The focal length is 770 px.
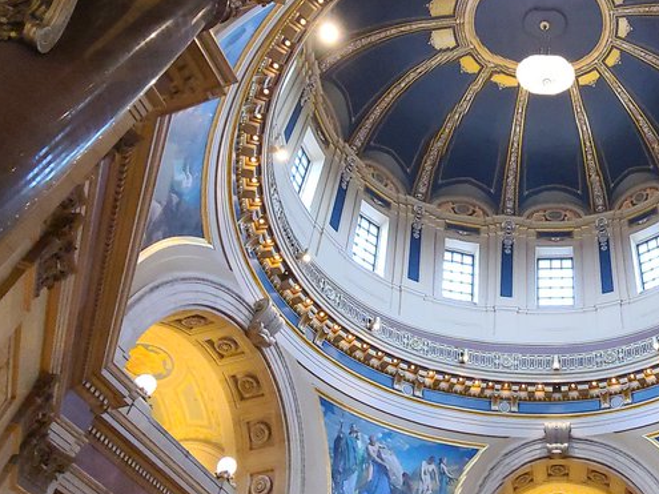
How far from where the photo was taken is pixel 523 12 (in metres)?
20.9

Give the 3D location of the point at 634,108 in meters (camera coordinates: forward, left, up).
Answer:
(21.11, -8.76, 4.04)

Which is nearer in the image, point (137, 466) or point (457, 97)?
point (137, 466)

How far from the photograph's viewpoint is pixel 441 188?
22.6 meters

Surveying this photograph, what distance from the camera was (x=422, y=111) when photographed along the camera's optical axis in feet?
73.6

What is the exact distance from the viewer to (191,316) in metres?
14.6

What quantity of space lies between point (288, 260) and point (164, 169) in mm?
4303

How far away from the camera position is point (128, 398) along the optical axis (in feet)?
36.8

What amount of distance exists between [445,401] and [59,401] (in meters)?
9.46

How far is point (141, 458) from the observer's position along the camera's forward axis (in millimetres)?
12242

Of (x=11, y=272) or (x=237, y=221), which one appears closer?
(x=11, y=272)

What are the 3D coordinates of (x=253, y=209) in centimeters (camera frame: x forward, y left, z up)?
(1535, 131, 70)

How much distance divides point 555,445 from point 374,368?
4.37 meters

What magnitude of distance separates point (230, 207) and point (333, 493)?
5.89 meters

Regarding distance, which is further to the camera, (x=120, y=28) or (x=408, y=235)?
(x=408, y=235)

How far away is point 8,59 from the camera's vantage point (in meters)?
4.38

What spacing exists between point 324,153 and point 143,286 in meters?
8.92

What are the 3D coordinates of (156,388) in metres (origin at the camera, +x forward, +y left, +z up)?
(15.97, 3.16, -2.73)

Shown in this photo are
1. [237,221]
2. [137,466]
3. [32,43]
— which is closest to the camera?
[32,43]

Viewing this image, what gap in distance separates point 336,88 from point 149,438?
1163cm

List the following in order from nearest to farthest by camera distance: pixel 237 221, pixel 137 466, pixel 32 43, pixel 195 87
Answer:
pixel 32 43
pixel 195 87
pixel 137 466
pixel 237 221

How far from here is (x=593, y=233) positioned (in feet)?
69.7

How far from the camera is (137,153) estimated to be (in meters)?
10.0
